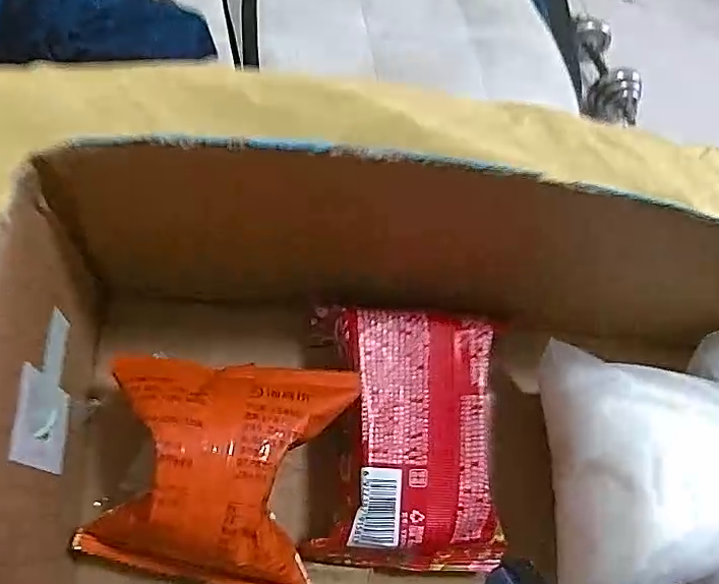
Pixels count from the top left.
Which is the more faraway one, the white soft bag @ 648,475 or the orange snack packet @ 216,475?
the white soft bag
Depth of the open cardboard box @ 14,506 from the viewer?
~5.8 in
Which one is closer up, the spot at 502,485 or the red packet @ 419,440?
the red packet @ 419,440
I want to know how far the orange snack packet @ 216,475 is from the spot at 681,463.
~6.5 in
